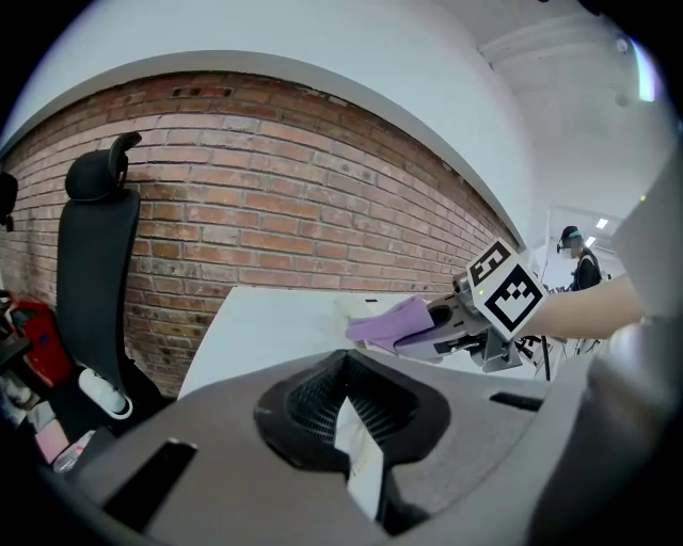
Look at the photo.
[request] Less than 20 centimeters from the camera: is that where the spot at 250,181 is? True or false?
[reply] false
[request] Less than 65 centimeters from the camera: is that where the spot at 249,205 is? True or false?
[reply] true
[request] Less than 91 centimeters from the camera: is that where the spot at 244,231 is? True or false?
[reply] true
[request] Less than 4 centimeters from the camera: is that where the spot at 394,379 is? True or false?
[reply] false
